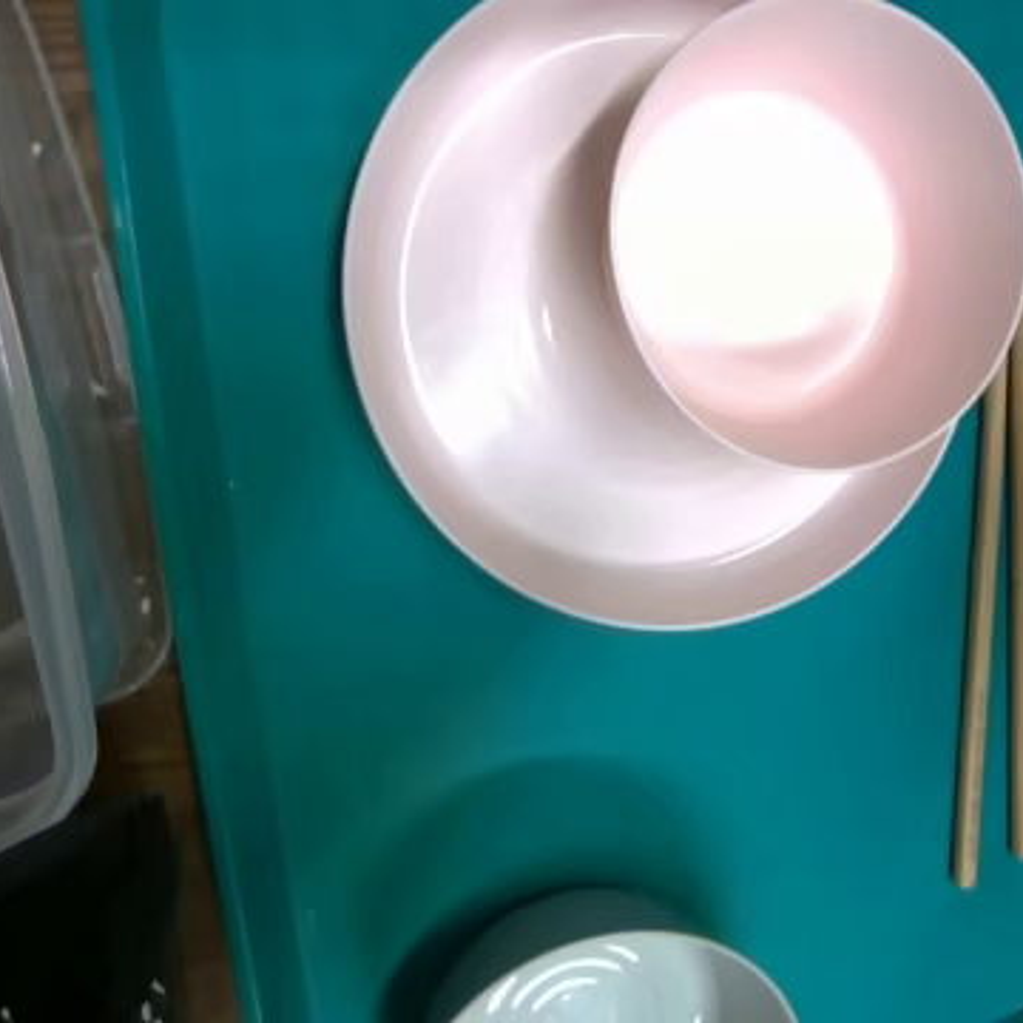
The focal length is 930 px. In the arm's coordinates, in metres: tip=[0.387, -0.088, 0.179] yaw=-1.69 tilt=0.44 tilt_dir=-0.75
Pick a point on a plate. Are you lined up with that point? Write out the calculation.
Plate: at (635, 524)
Spot straight below the gripper: (452, 564)
Offset right in the image ≈ 0.053 m
Offset up in the image ≈ 0.010 m
Image right, in the arm's axes = (cos(yaw), sin(yaw)) = (cos(-1.69), sin(-1.69)) = (-0.119, -0.993)
Image up, in the arm's axes = (-sin(yaw), cos(yaw)) = (0.993, -0.119)
Move = offset right × image right + offset up × image up = 0.053 × (-0.119, -0.993) + 0.010 × (0.993, -0.119) = (0.004, -0.054) m
New position = tip + move = (0.387, -0.088) + (0.004, -0.054) = (0.391, -0.142) m
Length of the move = √(0.004² + (-0.054)²) = 0.054 m
Lined up (within 0.02 m)? 0.054 ≥ 0.02, so no
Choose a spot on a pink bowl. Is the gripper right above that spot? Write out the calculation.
Pink bowl: at (819, 225)
Spot straight below the gripper: (452, 564)
Offset right in the image ≈ 0.111 m
Offset up in the image ≈ 0.101 m
Image right, in the arm's axes = (cos(yaw), sin(yaw)) = (cos(-1.69), sin(-1.69)) = (-0.119, -0.993)
Image up, in the arm's axes = (-sin(yaw), cos(yaw)) = (0.993, -0.119)
Move = offset right × image right + offset up × image up = 0.111 × (-0.119, -0.993) + 0.101 × (0.993, -0.119) = (0.087, -0.122) m
New position = tip + move = (0.387, -0.088) + (0.087, -0.122) = (0.474, -0.210) m
Length of the move = √(0.087² + (-0.122)²) = 0.150 m
Lined up (within 0.02 m)? 0.150 ≥ 0.02, so no
